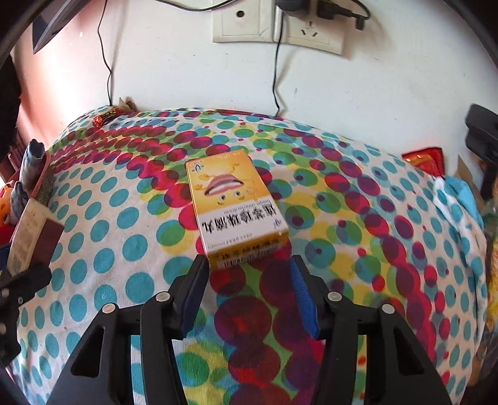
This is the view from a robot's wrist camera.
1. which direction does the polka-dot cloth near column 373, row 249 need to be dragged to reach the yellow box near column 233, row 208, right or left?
left
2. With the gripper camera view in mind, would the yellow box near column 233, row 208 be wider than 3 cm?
yes
